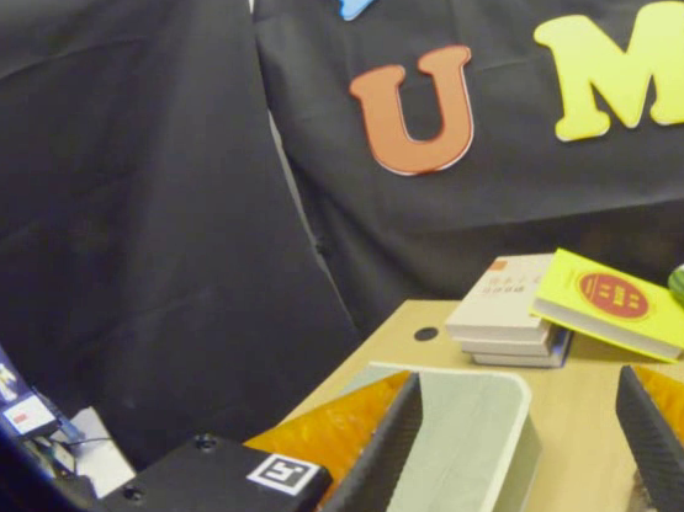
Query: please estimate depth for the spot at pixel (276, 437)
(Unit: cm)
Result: 11.1cm
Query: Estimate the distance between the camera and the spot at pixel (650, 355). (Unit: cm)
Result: 44.6cm
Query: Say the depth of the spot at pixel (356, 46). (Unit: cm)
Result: 86.5cm
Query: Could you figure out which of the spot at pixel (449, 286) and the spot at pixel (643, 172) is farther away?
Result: The spot at pixel (449, 286)
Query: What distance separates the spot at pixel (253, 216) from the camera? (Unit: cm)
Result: 103.3cm
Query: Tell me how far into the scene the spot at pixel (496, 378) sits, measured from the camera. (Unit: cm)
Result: 38.7cm
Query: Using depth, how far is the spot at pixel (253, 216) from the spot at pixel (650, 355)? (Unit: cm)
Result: 94.4cm
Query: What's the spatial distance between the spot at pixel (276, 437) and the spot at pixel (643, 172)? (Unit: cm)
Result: 80.1cm
